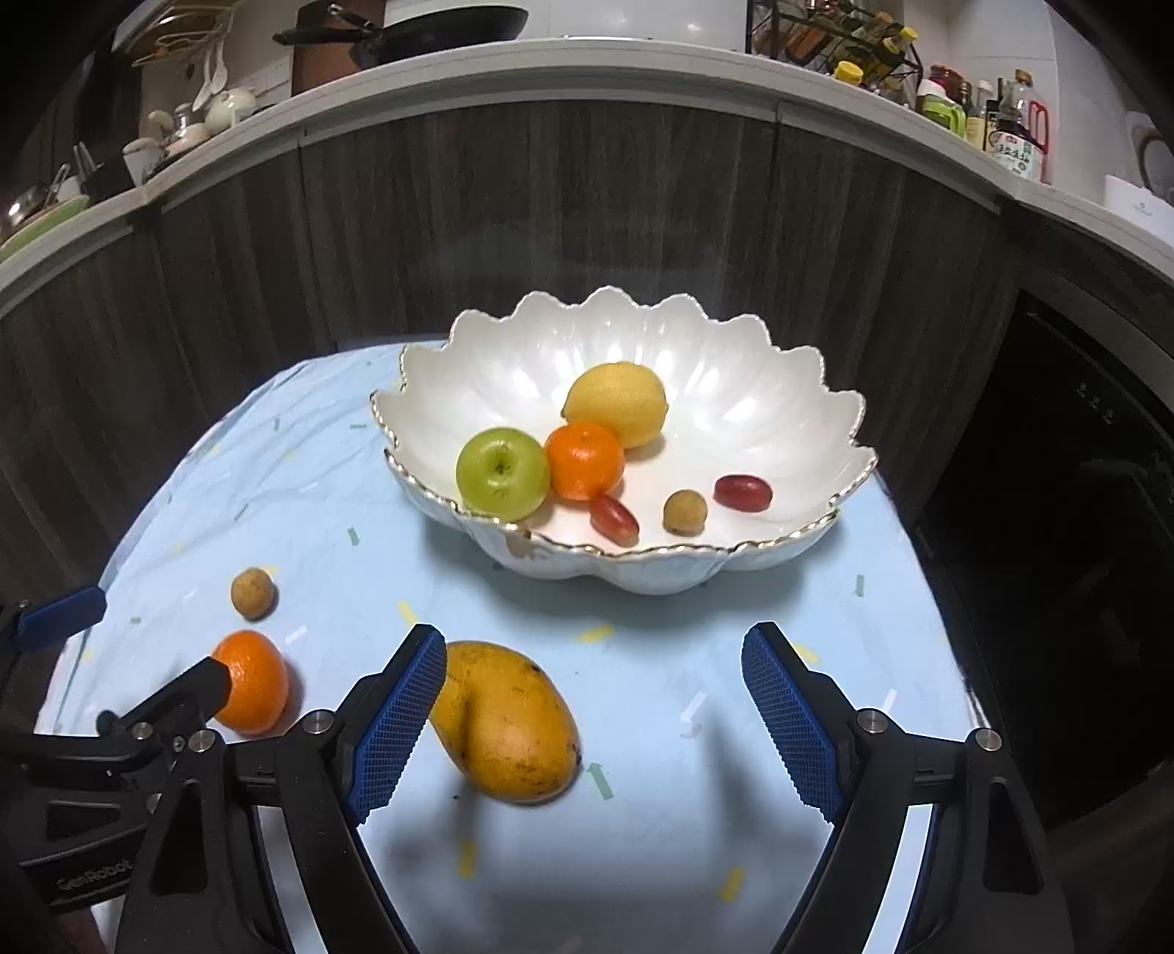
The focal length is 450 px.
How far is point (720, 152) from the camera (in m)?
0.38
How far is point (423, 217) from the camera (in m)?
0.45
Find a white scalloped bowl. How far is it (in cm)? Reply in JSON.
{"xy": [769, 543], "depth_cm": 16.2}
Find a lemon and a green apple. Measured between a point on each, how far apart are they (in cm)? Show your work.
Lemon: at (615, 402), depth ≈ 25.2 cm
Green apple: at (503, 470), depth ≈ 21.3 cm
Gap across the image ≈ 6.9 cm
Depth gap = 25.2 − 21.3 = 3.9 cm
Total distance = √(gap across the image² + depth gap²) = √(6.9² + 3.9²) = 7.9 cm
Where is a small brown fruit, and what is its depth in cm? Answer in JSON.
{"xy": [254, 594], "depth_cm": 18.3}
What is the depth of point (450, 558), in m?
0.23
